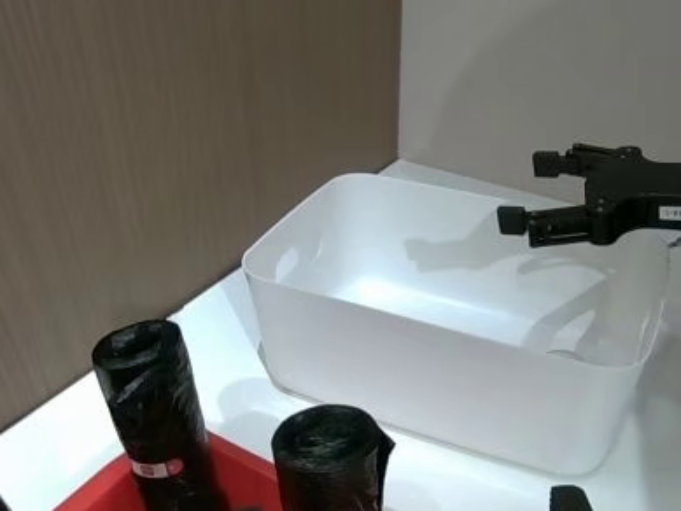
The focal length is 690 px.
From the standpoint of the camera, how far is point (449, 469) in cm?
48.7

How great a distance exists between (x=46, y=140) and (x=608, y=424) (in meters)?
0.435

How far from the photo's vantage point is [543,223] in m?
0.431

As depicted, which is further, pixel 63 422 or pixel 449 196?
pixel 449 196

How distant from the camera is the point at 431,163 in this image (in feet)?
3.032

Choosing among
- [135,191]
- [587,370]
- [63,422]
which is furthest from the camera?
[135,191]

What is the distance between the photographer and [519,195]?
864mm

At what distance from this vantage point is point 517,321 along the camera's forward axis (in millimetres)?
634

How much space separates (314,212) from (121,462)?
27.6 centimetres

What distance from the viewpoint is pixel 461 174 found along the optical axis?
90.7cm

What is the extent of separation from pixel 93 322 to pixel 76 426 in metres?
0.089

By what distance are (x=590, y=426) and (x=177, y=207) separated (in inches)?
15.70

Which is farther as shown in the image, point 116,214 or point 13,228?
point 116,214

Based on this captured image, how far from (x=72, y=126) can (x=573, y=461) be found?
0.430 metres

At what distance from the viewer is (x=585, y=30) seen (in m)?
0.744

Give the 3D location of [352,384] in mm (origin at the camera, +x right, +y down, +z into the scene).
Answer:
(10, 97, 515)

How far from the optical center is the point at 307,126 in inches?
30.07

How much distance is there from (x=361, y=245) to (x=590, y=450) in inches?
11.90

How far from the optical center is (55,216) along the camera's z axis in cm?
52.9

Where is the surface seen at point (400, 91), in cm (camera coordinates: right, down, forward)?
(7.9, -21.2, 90.6)

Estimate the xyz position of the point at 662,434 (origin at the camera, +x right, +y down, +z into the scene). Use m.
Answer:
(0.249, 0.139, 0.511)

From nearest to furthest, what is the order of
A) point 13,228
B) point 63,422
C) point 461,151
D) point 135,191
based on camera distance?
point 13,228 → point 63,422 → point 135,191 → point 461,151

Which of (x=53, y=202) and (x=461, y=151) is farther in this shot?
(x=461, y=151)
